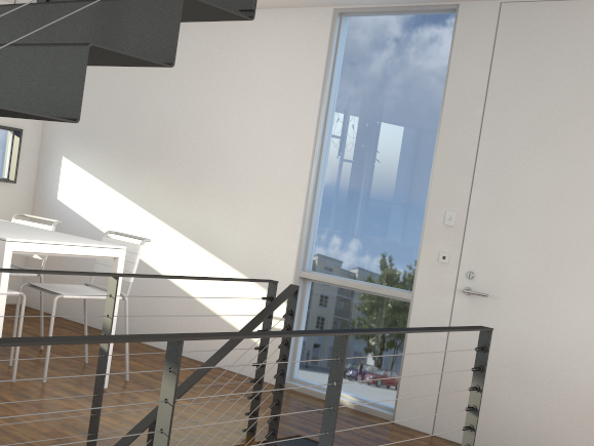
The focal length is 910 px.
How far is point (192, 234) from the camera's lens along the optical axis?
578 cm

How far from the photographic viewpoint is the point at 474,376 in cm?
342

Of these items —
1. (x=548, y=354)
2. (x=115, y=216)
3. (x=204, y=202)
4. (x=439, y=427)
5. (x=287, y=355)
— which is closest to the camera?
(x=287, y=355)

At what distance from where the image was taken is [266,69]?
549 cm

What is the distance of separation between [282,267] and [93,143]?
1.96 m

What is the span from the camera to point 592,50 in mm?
4278

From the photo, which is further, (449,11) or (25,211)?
(25,211)

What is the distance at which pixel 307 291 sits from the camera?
17.4ft

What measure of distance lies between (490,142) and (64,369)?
252cm

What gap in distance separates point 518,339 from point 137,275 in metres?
1.96

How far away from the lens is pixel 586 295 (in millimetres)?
4201

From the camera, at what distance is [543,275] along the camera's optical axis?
4.33 meters

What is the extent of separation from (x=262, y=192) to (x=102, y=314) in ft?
5.35

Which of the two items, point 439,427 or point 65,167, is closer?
point 439,427

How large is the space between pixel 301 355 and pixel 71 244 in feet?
5.47

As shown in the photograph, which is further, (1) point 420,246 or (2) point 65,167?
(2) point 65,167

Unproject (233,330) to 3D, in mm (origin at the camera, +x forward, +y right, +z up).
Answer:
(5503, -388, -656)

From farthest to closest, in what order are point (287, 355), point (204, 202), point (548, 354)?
point (204, 202), point (548, 354), point (287, 355)

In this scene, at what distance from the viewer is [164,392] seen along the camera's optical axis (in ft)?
7.06

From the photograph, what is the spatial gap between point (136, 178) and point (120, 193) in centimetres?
19

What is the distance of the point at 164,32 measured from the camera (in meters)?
2.11

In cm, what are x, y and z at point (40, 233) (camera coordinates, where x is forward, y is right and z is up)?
(456, -130, -5)

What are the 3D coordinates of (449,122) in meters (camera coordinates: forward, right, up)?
(4.71, 0.78, 0.51)
